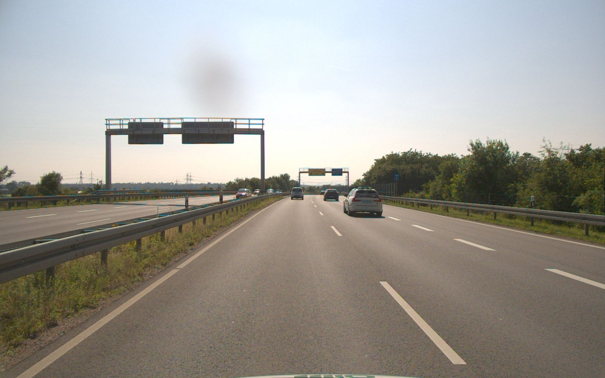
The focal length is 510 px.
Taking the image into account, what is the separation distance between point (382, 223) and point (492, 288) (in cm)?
1456

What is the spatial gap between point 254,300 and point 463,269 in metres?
4.84

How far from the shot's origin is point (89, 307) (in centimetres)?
645

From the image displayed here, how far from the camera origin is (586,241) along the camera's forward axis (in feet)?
53.7

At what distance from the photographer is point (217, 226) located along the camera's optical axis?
18.5 metres

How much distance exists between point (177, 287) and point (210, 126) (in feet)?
148

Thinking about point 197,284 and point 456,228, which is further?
point 456,228

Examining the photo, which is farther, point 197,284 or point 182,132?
point 182,132

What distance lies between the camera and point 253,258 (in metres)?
11.0

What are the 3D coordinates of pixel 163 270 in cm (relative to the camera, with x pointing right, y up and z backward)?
(-267, -148, -941)

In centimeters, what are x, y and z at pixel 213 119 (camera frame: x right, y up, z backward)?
(-937, 636, -5077)

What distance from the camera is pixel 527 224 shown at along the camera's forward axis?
21561 mm

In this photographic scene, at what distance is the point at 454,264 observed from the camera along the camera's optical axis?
10.6m

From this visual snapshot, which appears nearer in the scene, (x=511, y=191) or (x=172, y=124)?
(x=511, y=191)

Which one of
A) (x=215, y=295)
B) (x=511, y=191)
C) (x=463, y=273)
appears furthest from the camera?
(x=511, y=191)

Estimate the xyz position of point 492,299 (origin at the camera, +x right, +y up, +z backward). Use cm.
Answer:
(266, -155, -731)

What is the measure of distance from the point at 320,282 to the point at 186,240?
5580 mm

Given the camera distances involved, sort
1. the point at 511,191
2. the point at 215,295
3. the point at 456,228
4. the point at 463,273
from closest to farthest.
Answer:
the point at 215,295, the point at 463,273, the point at 456,228, the point at 511,191

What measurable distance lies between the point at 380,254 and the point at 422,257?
98 cm

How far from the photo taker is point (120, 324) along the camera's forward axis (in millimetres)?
5695

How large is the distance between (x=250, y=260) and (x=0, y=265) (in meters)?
6.04

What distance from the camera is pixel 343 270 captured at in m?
9.61

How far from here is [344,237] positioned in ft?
52.6
